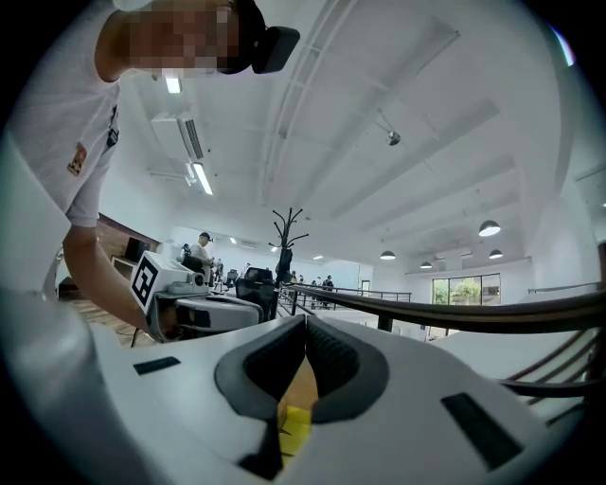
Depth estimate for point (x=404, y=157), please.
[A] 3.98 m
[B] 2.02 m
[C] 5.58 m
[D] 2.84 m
[D]

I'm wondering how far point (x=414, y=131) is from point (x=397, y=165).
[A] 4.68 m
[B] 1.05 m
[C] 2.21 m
[B]

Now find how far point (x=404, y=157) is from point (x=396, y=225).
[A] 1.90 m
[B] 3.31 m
[B]

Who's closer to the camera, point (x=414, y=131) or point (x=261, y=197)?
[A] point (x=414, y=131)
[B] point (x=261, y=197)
[A]

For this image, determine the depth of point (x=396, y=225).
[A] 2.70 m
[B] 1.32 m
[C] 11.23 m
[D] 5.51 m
[D]

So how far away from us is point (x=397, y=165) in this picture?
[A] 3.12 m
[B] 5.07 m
[A]

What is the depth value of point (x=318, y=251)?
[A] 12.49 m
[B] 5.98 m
[B]

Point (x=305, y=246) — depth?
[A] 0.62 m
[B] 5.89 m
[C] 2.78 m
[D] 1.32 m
[B]

